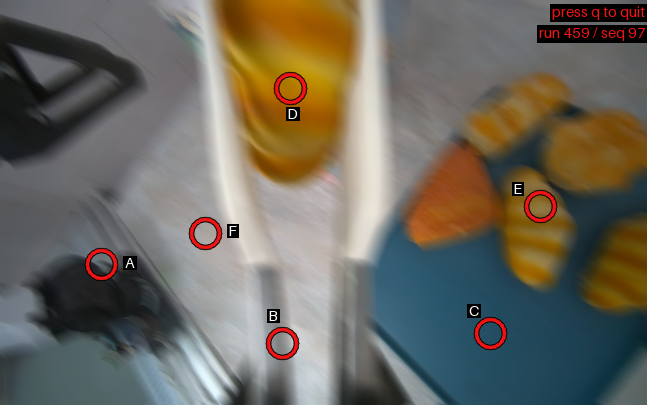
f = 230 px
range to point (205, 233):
43.7 centimeters
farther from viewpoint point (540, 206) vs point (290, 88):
Point (540, 206)
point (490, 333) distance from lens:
27.7 centimeters
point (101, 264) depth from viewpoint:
49.1 centimeters
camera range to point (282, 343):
6.1 centimeters
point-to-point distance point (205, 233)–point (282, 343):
42.5 centimeters
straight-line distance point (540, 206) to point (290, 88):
33.0 centimeters
